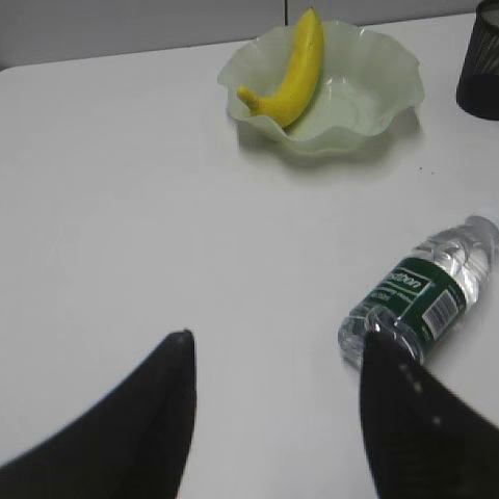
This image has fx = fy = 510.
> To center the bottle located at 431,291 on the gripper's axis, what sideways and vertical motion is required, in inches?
4.3 in to the right, 3.6 in down
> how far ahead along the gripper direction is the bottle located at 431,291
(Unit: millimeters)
~216 mm
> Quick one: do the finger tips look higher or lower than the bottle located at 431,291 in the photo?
lower
